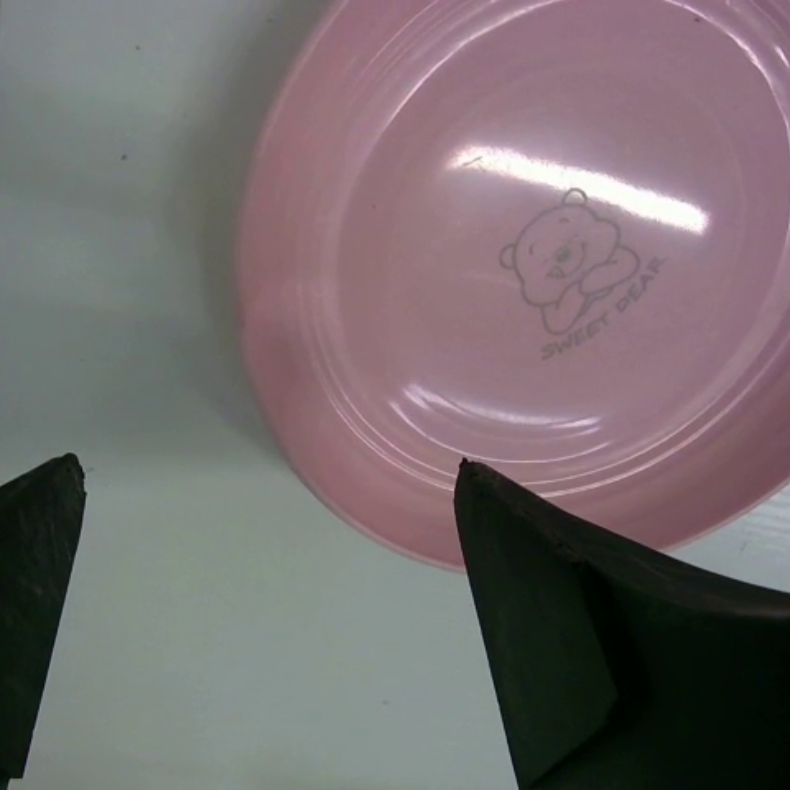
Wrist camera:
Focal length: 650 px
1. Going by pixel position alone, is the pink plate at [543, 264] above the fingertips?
yes
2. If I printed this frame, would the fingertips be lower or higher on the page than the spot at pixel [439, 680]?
higher
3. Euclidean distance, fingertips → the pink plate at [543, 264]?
106 mm
